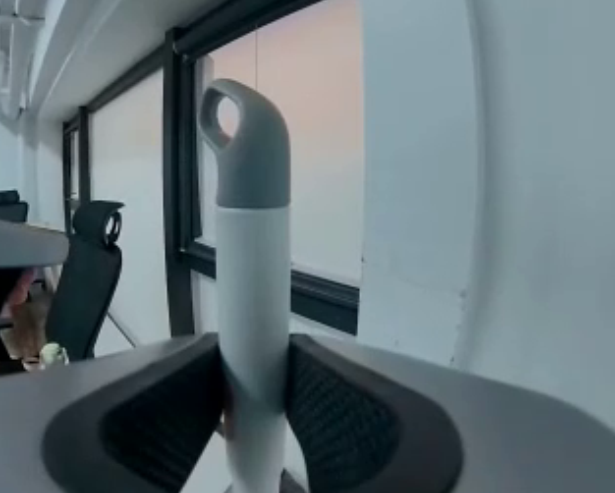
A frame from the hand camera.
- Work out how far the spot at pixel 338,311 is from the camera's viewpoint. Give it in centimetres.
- About 71.3 centimetres
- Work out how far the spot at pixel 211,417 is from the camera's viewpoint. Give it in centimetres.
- About 10.2 centimetres
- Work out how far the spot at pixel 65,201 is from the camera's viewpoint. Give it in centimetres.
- About 259.5 centimetres
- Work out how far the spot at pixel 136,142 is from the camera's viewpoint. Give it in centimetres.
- About 135.7 centimetres
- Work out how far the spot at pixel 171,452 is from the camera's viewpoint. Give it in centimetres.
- About 7.8 centimetres
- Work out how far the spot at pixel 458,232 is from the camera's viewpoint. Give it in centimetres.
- About 25.6 centimetres
